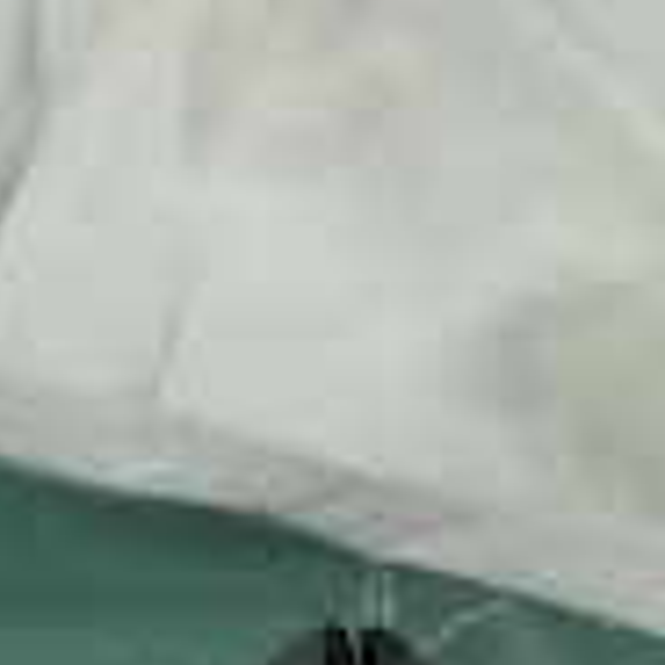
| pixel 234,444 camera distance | 0.41 m. |
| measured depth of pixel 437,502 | 0.44 m. |
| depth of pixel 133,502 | 0.40 m. |
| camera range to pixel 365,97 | 0.43 m. |
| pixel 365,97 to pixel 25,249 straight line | 0.10 m. |
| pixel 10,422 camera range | 0.38 m. |
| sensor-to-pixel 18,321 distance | 0.38 m. |
